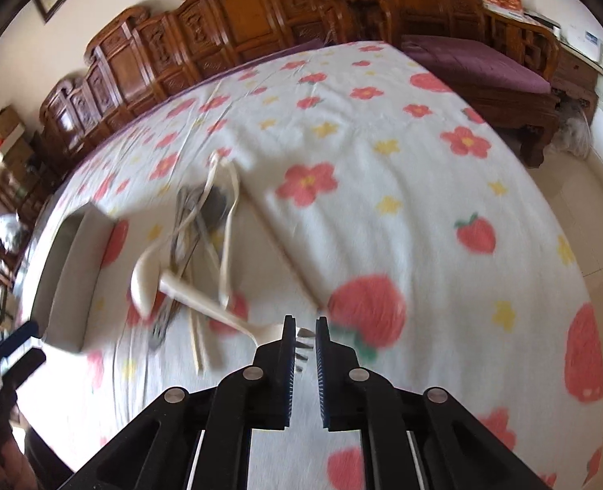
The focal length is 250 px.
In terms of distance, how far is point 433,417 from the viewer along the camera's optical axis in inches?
2.09

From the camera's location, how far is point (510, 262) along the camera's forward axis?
0.435ft

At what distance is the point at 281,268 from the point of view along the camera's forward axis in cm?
17.9

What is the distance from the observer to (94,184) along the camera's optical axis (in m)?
0.435

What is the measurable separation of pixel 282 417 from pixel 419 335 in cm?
10.1

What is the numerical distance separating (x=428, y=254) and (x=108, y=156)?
0.750 metres

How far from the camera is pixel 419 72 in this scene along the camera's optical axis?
30.3 cm

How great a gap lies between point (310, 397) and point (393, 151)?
0.696ft

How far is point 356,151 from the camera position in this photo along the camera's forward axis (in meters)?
0.225

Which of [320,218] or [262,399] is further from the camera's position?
[320,218]

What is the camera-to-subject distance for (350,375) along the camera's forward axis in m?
0.077

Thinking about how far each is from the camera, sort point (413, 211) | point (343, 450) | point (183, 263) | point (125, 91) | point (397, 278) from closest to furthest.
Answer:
point (343, 450) < point (397, 278) < point (413, 211) < point (183, 263) < point (125, 91)

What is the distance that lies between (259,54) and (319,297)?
121.8 centimetres

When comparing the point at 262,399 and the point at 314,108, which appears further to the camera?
the point at 314,108

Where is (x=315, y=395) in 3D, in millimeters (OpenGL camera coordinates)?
(8, -86, -127)

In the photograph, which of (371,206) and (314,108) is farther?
(314,108)

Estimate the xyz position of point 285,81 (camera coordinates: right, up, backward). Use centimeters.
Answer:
(-2.9, 28.6, -37.5)

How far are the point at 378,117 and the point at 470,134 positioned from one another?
0.105 m

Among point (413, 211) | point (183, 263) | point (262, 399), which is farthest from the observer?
point (183, 263)

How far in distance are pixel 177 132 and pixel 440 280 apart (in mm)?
457

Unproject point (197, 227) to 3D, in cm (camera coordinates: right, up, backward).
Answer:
(-9.6, 1.7, -22.0)

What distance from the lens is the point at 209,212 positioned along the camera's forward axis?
8.80 inches

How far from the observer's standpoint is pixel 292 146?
0.253 meters
